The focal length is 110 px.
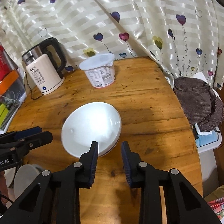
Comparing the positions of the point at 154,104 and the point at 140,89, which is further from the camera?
the point at 140,89

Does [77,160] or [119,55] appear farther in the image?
[119,55]

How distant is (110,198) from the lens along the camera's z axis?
139 millimetres

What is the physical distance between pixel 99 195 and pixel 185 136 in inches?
8.01

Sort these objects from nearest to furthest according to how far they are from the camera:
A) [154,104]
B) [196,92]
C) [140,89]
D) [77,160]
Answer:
1. [77,160]
2. [154,104]
3. [140,89]
4. [196,92]

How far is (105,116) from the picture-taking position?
0.649ft

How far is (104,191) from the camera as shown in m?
0.149

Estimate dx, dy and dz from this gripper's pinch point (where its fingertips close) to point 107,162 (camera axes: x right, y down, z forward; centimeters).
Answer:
(-0.5, 5.5, 5.8)

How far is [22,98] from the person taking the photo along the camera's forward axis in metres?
0.562

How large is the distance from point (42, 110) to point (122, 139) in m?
0.340

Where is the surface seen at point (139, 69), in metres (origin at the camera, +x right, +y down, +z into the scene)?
(0.111, -0.170, 0.384)

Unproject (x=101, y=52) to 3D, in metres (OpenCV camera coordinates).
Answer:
(-0.055, -0.313, 0.492)

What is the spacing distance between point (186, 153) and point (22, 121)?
600 millimetres

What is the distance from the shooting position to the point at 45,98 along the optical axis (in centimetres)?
41.7

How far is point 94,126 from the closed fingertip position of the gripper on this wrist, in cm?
7.7

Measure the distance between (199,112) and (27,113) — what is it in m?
0.844

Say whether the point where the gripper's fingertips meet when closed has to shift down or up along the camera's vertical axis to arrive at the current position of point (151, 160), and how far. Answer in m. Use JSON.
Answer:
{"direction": "down", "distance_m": 0.044}

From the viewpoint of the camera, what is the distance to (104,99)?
307 millimetres

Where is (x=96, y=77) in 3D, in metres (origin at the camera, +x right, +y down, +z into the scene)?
(-0.047, -0.106, 0.312)

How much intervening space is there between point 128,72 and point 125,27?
0.663 feet

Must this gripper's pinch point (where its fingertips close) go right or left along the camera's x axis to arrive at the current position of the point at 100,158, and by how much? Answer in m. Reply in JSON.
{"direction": "left", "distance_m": 0.020}

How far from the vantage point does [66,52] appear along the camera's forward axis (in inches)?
16.91

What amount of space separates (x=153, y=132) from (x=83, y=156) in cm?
16.1

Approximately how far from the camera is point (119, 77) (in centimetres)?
36.8

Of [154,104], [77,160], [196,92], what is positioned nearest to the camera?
[77,160]

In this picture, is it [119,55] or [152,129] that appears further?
[119,55]

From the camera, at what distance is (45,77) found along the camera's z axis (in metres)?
0.383
